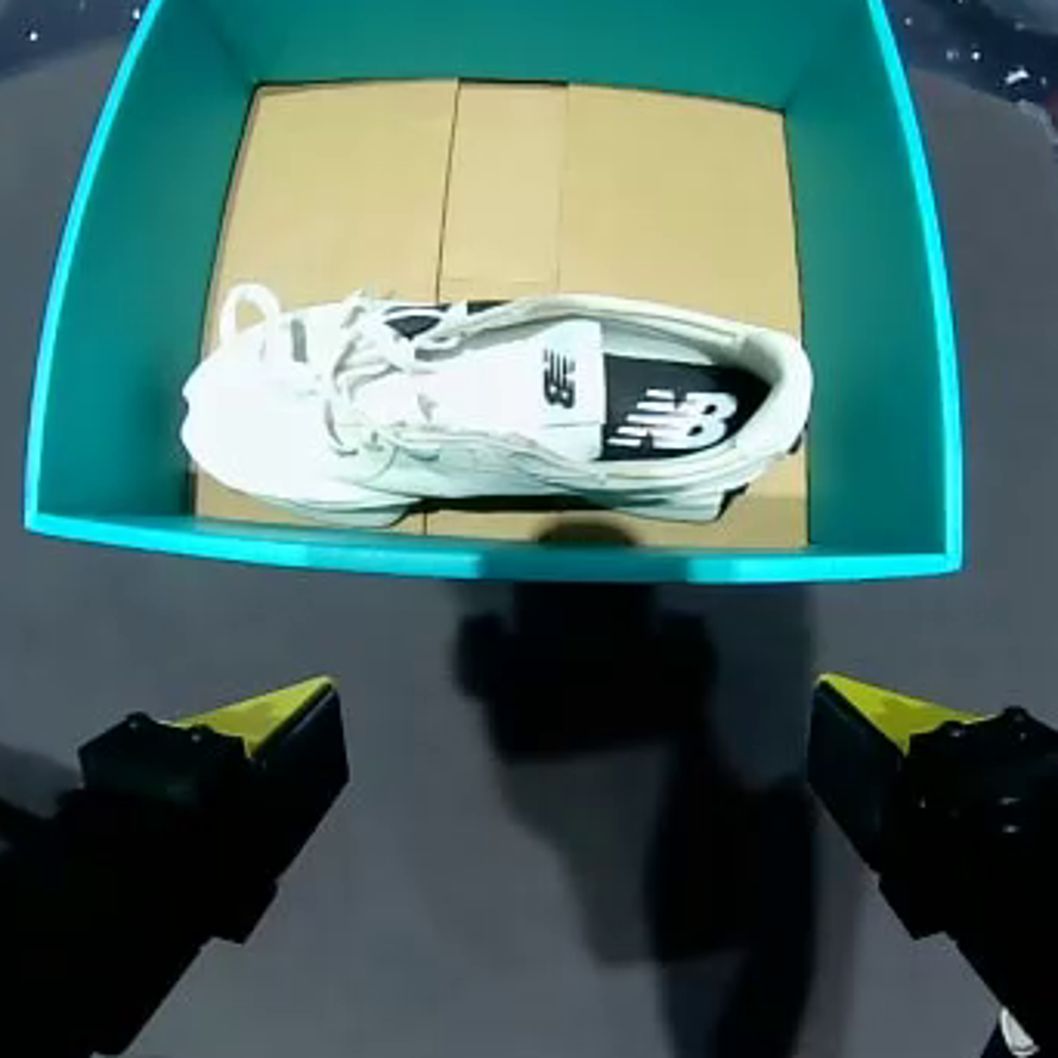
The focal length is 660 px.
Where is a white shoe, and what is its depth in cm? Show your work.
Pixel: (360, 409)
Edges: (493, 495), (500, 303)
Apparent size = sqrt((500 - 493)**2 + (495 - 303)**2) = 192 px
Actual size ~ 7.5 cm
Depth = focal length * actual size / apparent size = 660 * 7.5 / 192 = 25.8 cm
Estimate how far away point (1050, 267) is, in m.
0.40
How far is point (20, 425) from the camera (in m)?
0.33
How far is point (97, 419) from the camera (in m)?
0.24
